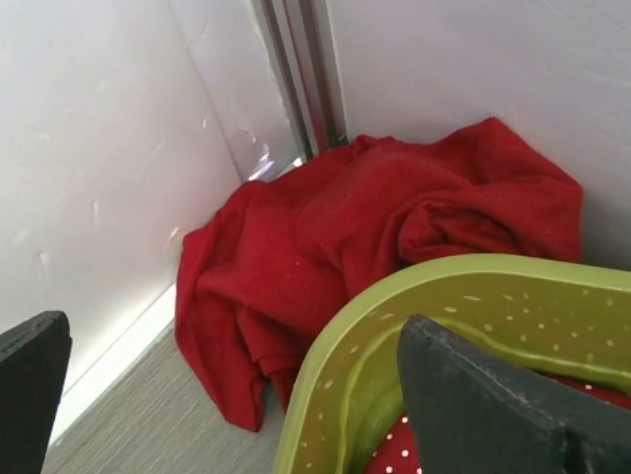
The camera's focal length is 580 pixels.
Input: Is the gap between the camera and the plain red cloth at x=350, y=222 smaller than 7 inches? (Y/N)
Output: N.
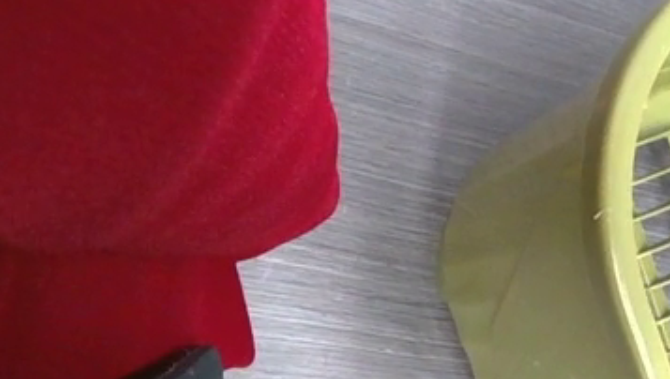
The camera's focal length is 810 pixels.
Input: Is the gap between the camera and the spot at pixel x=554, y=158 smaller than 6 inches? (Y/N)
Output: N.
